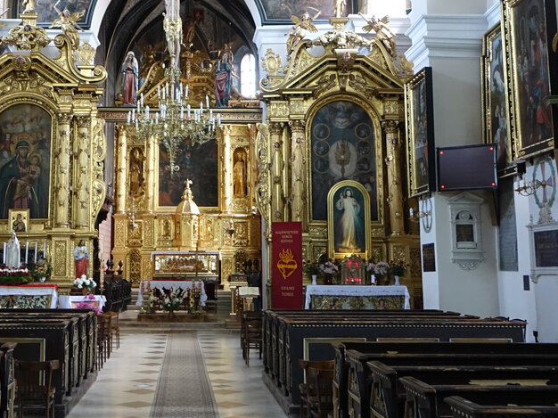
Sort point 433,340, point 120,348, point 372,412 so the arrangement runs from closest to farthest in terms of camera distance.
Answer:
point 372,412, point 433,340, point 120,348

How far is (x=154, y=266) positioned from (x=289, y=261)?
693 centimetres

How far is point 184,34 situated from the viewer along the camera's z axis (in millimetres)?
26239

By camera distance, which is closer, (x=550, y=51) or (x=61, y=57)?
(x=550, y=51)

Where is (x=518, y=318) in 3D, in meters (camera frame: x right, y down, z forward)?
(2.81, 1.28, 10.70)

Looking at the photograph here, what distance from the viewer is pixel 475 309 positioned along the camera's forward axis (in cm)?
1183

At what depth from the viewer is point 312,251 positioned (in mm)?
16272

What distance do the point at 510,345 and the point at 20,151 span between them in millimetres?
11714

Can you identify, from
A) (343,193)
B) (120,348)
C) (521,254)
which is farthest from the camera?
(343,193)

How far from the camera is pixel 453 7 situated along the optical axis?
1248 cm

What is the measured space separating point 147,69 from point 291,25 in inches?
374

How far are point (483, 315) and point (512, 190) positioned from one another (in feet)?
5.72

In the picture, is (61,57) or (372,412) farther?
(61,57)

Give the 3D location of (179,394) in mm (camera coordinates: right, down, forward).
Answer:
(-1049, 1934, 9131)

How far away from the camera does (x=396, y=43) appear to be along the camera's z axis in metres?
16.9

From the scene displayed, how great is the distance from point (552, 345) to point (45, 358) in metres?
4.41

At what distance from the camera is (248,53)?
26.3 meters

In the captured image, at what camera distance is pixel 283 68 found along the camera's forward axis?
17.2 m

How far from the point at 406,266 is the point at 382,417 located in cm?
1172

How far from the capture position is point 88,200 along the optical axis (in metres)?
16.0

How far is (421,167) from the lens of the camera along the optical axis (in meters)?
12.7

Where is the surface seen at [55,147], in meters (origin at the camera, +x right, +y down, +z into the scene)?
(-4.23, -1.16, 15.95)

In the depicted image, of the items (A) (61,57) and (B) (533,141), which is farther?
(A) (61,57)
